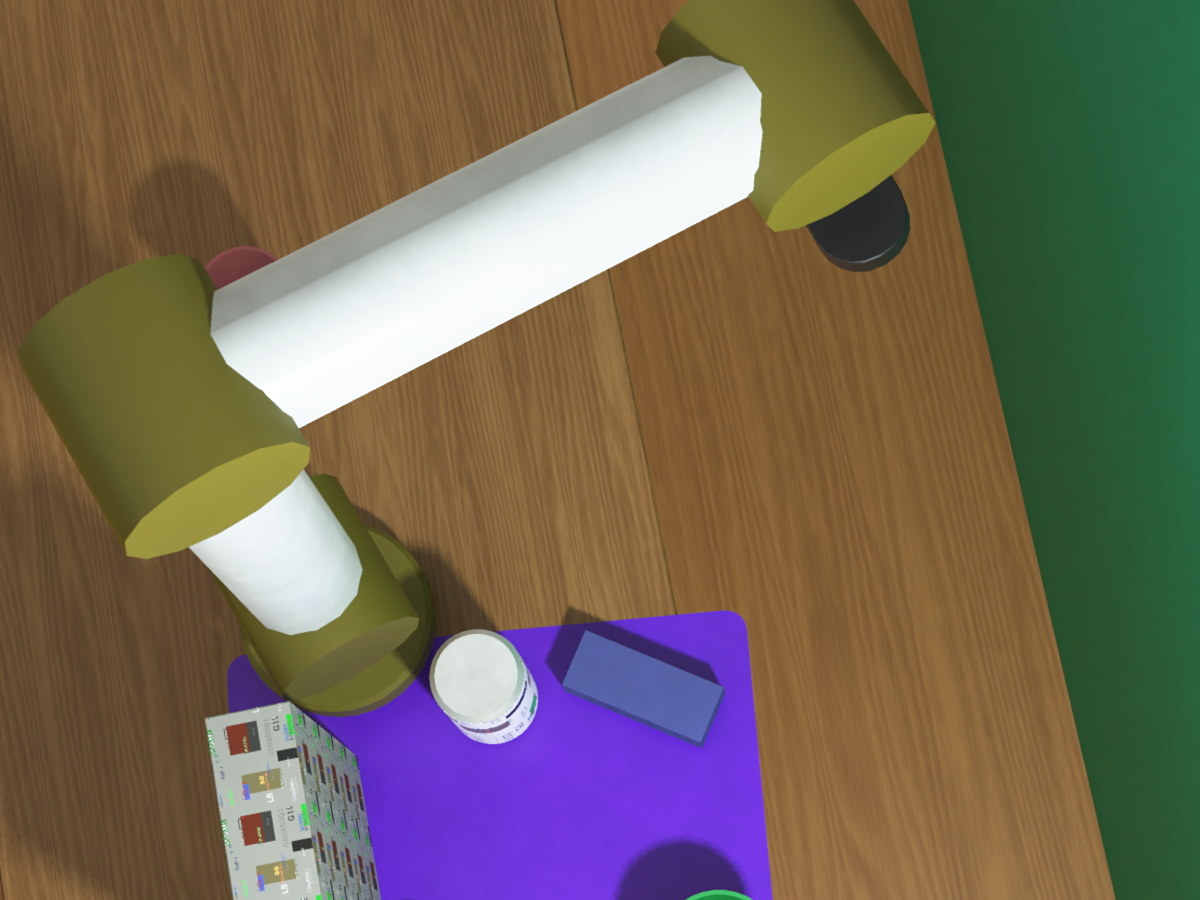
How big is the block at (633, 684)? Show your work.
Physical span ≈ 11.1 cm
Opposite edges: (573, 659), (714, 718)
Span in pixels = √((714 − 573)² + (718 − 659)²) = 153 px
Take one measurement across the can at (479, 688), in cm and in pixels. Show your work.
Physical span ≈ 6.4 cm
Opposite edges: (445, 712), (522, 661)
Span in pixels = √((522 − 445)² + (712 − 661)²) = 92 px
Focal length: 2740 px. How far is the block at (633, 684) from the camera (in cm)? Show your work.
Depth = focal length × physical span / span in pixels = 2740 × 11.1 / 153 = 198.8 cm
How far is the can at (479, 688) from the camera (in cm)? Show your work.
Depth = focal length × physical span / span in pixels = 2740 × 6.4 / 92 = 190.6 cm
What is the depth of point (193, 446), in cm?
136.2
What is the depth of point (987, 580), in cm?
272.2
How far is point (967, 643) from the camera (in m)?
2.709
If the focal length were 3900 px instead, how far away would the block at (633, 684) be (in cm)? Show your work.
Depth = focal length × physical span / span in pixels = 3900 × 11.1 / 153 = 282.9 cm
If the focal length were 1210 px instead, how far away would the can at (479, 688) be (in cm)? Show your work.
Depth = focal length × physical span / span in pixels = 1210 × 6.4 / 92 = 84.2 cm
